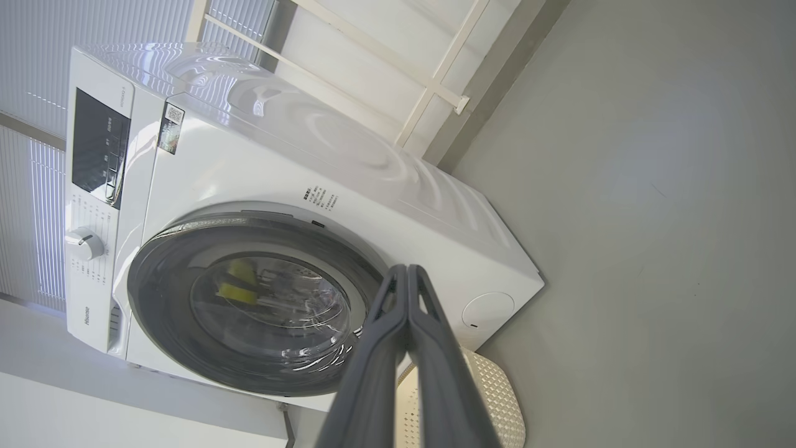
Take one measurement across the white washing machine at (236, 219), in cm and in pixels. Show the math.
Real size ≈ 78.6 cm
Edge pixels: (68, 180), (537, 291)
Size in pixels = √((537 − 68)² + (291 − 180)²) = 482 px
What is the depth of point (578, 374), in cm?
47.5
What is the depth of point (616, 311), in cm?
46.3
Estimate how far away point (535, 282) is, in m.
0.564
